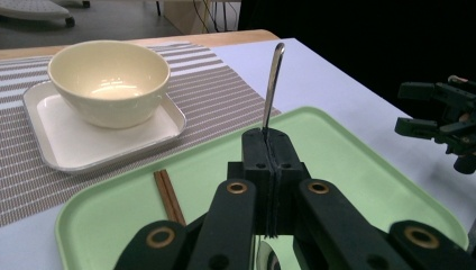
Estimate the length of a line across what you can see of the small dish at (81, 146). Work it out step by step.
True size ~ 15.1 cm
Edges: (31, 124), (172, 140)
Apparent size = sqrt((172 - 31)**2 + (140 - 124)**2) = 142 px
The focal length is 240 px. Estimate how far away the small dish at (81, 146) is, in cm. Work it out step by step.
Depth = focal length * true size / apparent size = 240 * 15.1 / 142 = 25.5 cm
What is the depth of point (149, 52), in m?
0.311
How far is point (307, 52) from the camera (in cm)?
60.1
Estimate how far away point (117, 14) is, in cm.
183.0
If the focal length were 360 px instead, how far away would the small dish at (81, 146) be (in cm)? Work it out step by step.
Depth = focal length * true size / apparent size = 360 * 15.1 / 142 = 38.3 cm
